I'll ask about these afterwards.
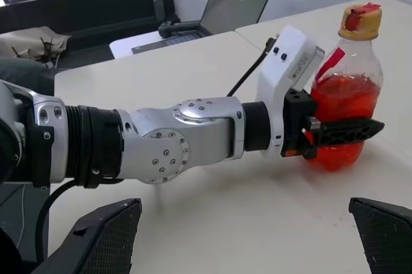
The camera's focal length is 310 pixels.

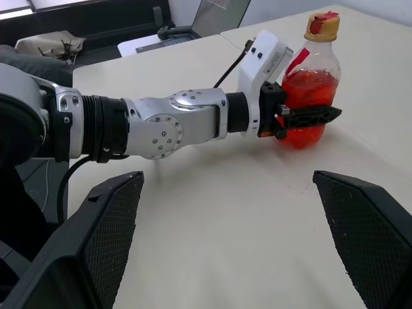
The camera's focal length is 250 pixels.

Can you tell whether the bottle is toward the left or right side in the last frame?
right
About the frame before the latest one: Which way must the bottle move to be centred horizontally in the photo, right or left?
left
